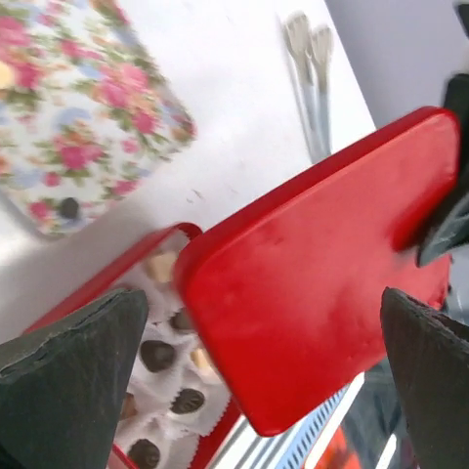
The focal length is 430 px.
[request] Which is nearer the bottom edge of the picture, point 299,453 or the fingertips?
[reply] Point 299,453.
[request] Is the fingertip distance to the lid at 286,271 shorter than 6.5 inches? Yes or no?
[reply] Yes.
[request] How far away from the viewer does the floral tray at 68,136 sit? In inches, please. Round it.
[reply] About 15 inches.
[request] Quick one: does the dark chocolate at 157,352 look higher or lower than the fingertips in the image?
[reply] Lower.
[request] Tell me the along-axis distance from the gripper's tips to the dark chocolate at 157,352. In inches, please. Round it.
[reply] About 4 inches.
